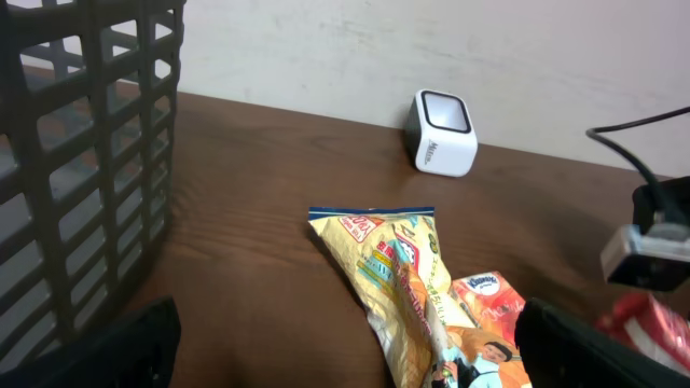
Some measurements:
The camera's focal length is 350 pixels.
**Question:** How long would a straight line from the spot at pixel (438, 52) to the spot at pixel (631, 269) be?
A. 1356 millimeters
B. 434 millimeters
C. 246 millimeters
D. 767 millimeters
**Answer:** B.

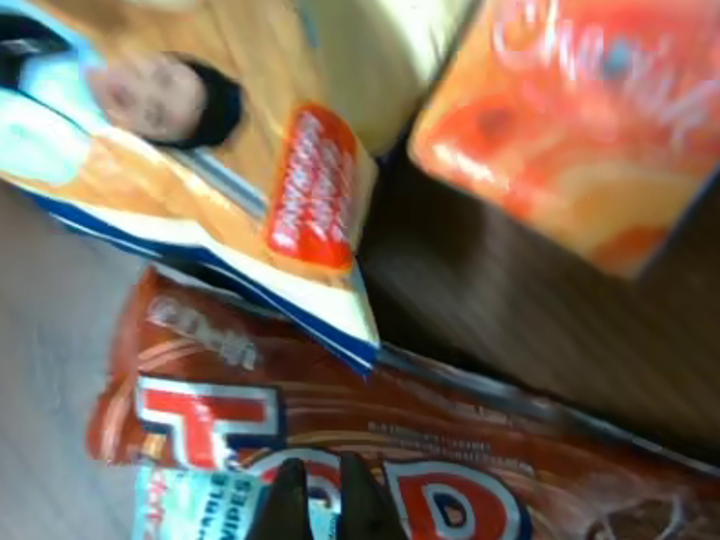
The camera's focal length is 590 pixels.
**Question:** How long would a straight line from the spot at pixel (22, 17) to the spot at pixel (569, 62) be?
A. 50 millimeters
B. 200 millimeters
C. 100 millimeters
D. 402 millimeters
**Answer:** C.

